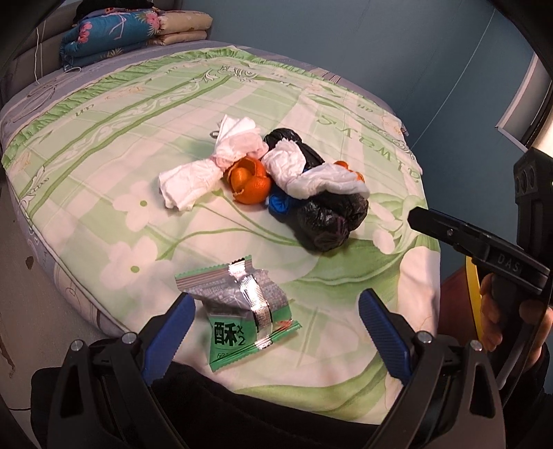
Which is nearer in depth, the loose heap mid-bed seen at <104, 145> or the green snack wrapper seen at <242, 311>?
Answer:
green snack wrapper
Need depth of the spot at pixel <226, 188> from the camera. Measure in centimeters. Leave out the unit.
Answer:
25.1
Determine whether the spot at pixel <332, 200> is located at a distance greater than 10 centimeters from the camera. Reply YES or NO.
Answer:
YES
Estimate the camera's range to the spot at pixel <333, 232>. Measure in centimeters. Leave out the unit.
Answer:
21.2
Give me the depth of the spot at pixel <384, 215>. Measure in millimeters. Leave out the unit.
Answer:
323
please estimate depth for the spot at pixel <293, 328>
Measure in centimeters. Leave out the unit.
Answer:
15.8
